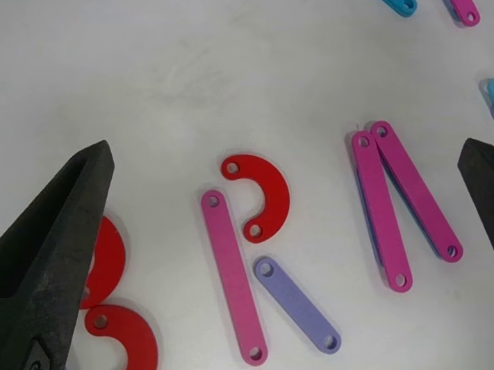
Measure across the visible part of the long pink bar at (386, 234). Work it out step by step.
True size: about 12.9 cm
Edges: (359, 132), (401, 291)
Size in pixels = sqrt((401 - 359)^2 + (291 - 132)^2) = 164 px
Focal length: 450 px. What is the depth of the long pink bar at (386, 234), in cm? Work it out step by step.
Distance = focal length * true size / size in pixels = 450 * 12.9 / 164 = 35.4 cm
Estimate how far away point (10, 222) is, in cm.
30.5
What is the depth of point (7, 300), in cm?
7.4
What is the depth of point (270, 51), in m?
0.374
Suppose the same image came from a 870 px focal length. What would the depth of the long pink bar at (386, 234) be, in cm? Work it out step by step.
Distance = focal length * true size / size in pixels = 870 * 12.9 / 164 = 68.4 cm
